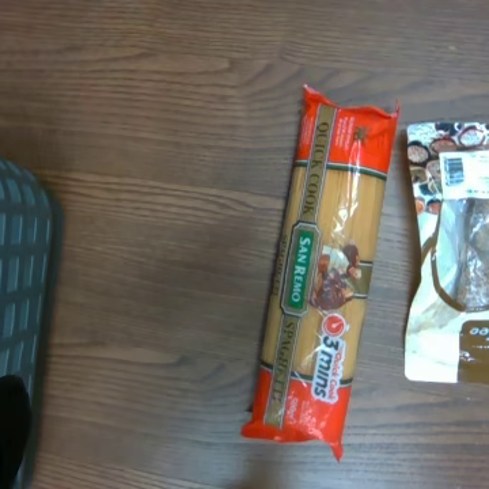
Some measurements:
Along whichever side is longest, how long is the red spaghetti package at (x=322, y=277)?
11 inches
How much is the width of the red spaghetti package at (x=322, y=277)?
3 inches
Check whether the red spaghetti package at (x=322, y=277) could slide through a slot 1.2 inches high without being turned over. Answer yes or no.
no
